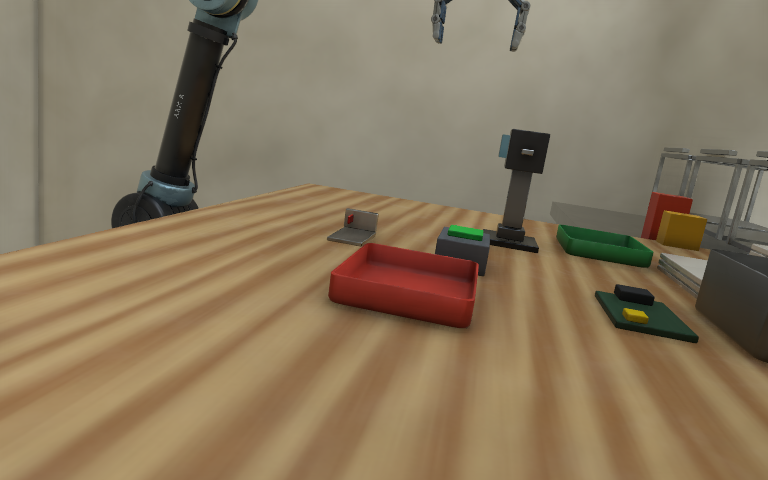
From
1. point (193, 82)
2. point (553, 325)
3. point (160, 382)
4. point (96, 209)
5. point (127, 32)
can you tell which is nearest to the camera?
point (160, 382)

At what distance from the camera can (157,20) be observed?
7.288 feet

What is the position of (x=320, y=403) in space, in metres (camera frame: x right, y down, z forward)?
(-0.037, 0.095, 0.303)

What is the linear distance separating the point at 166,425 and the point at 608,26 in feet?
6.741

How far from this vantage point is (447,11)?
6.507ft

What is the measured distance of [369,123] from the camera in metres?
2.121

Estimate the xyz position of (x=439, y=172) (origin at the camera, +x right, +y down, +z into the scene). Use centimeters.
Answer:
(22.4, -27.2, 210.0)

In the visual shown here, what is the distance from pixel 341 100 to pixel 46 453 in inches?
79.06

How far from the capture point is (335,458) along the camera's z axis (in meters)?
0.256

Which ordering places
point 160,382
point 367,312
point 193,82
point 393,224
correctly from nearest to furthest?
point 160,382 < point 367,312 < point 393,224 < point 193,82

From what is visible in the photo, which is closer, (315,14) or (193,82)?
(193,82)

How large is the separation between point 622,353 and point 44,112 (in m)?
2.736

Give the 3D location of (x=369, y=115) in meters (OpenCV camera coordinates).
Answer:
(-0.059, -0.505, 2.115)

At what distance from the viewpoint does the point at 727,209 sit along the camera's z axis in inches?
47.92

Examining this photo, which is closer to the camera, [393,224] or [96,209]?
[393,224]

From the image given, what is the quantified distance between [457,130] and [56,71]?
72.03 inches

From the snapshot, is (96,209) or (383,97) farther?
(96,209)

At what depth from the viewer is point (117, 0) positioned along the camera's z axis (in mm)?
2241

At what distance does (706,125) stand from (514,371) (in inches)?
75.06

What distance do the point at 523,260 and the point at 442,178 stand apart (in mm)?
1376

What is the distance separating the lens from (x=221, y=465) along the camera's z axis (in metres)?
0.239

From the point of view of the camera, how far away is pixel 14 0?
2.210m

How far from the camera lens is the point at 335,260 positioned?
613 mm
